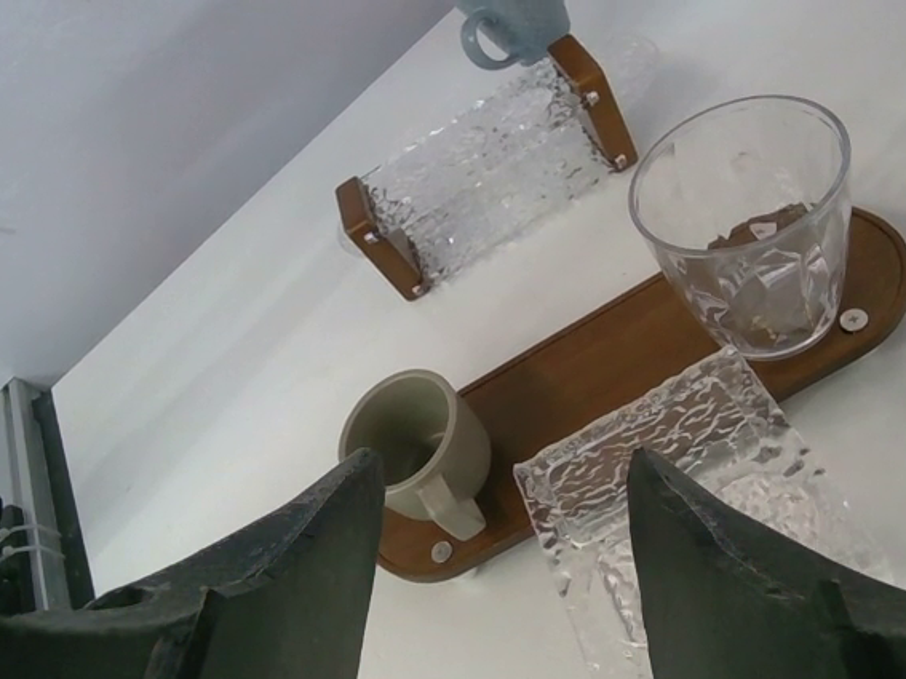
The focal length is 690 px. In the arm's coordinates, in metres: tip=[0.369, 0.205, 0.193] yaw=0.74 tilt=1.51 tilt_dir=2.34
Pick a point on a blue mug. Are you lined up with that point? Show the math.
Blue mug: at (520, 39)
Spot straight below the gripper: (716, 654)
Gap right in the picture ~ -0.049 m
Gap up in the picture ~ 0.398 m
Picture right, in the arm's axes = (cos(yaw), sin(yaw)) = (cos(0.74), sin(0.74)) = (0.738, 0.674)
Picture up, in the arm's axes = (-sin(yaw), cos(yaw)) = (-0.674, 0.738)
Move = gap right * picture right + gap up * picture up = -0.049 * (0.738, 0.674) + 0.398 * (-0.674, 0.738) = (-0.304, 0.261) m
Target = tip + move = (0.369, 0.205) + (-0.304, 0.261) = (0.065, 0.466) m
Distance to move = sqrt((-0.304)**2 + 0.261**2) = 0.401 m
Lined up (within 0.02 m)? 0.401 >= 0.02, so no
